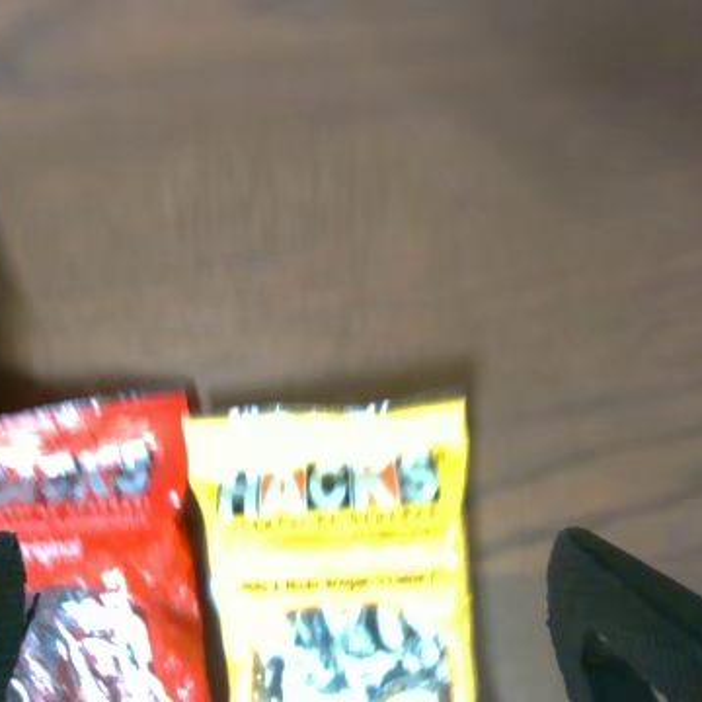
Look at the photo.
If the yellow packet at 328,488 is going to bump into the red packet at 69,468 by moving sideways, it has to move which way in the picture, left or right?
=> left
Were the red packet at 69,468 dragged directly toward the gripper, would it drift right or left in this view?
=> right
